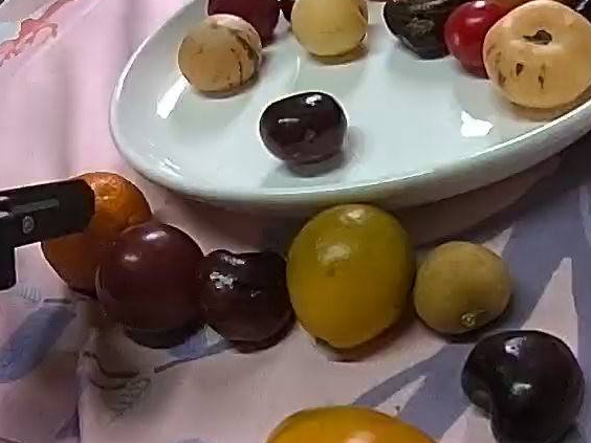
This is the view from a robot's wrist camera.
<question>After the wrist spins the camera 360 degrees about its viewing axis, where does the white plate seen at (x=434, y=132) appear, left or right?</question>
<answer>right</answer>
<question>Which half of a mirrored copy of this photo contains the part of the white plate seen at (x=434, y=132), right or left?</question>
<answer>left</answer>
